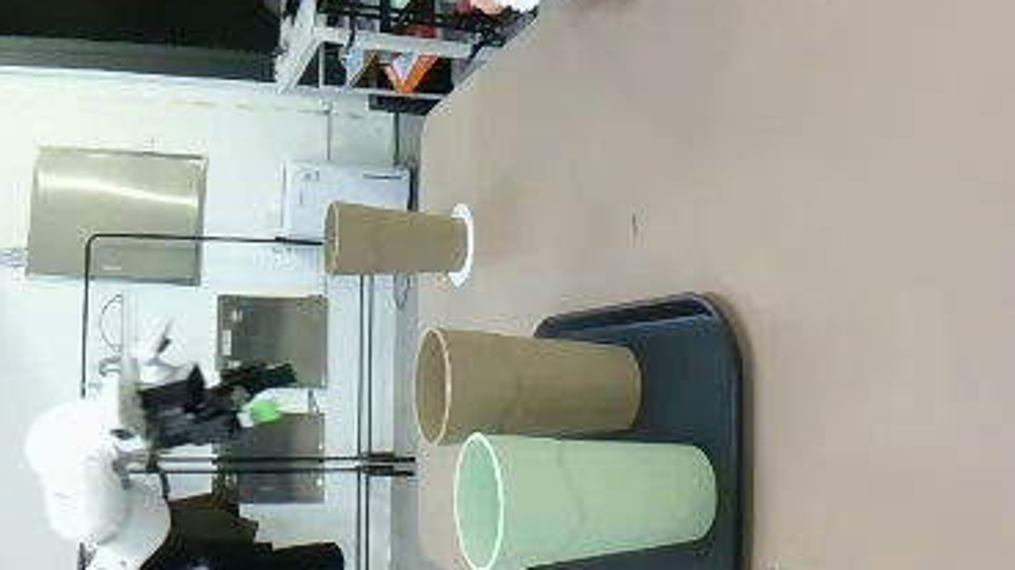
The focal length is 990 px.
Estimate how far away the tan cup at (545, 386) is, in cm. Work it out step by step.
Physical span ≈ 16.9 cm
Endpoints: (416, 386), (639, 386)
Span in pixels = 639 − 416 = 223 px
Depth = focal length × physical span / span in pixels = 990 × 16.9 / 223 = 75.0 cm
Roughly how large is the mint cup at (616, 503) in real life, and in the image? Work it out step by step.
Physical span ≈ 17.3 cm
Endpoints: (455, 503), (713, 503)
Span in pixels = 713 − 455 = 258 px
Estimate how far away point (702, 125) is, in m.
0.666
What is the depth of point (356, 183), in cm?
468.9
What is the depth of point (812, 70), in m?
0.548
